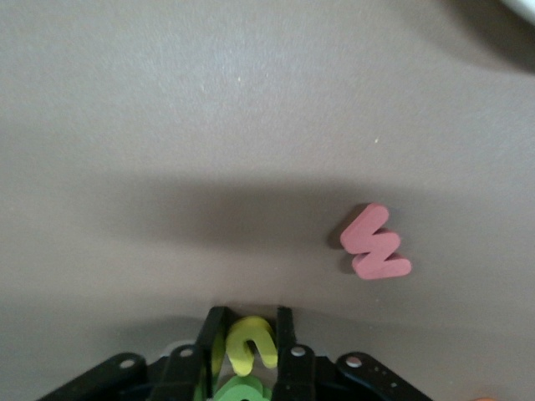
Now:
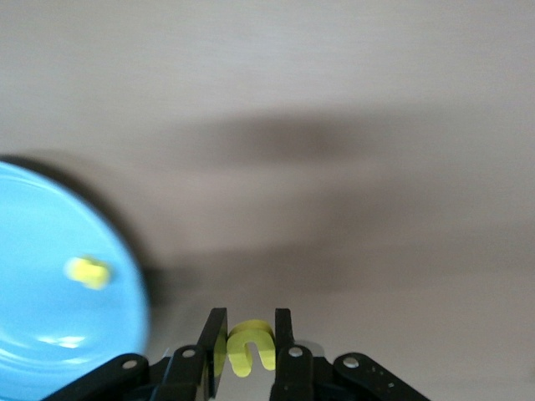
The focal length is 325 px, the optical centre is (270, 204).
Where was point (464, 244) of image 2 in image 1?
[113, 145]
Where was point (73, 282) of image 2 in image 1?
out of view
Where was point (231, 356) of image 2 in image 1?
moved
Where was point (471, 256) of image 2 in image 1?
[125, 168]
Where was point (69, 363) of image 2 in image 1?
out of view
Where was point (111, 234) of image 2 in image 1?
out of view
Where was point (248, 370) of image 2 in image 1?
moved
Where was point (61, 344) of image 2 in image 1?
out of view
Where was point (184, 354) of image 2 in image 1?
on the gripper
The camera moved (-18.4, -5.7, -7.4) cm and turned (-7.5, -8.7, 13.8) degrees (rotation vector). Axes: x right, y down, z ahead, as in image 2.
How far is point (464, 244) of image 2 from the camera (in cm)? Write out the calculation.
Same point in image 1: (113, 145)
Lens distortion: small
With the camera's turn undone = (113, 145) rotated by (7.5, 8.7, -13.8) degrees = (153, 138)
Shift in x = 153 − 464 = -311 px
Pixels from centre = 153 − 270 = -117 px
Depth = (focal length × move right − pixels from centre × move ahead) / shift = (325 × (-18.4) − (-117) × (-7.4)) / (-311) = (-5980 − 865.8) / (-311) = -6845.8 / (-311) = 22.0 cm
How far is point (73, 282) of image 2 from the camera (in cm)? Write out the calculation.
Same point in image 1: out of view, so can't triangulate
Depth by eye ≈ 23.8 cm
